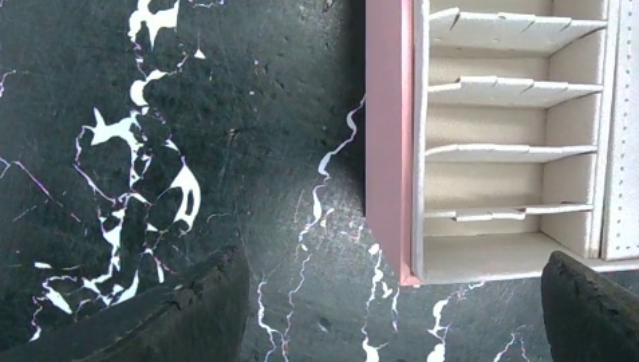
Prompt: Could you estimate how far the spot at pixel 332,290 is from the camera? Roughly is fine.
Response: 0.27 m

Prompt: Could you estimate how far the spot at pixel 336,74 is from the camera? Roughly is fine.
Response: 0.25 m

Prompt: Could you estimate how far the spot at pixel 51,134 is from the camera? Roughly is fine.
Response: 0.25 m

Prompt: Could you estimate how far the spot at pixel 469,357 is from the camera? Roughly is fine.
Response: 0.28 m

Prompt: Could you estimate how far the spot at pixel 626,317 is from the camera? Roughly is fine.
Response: 0.09 m

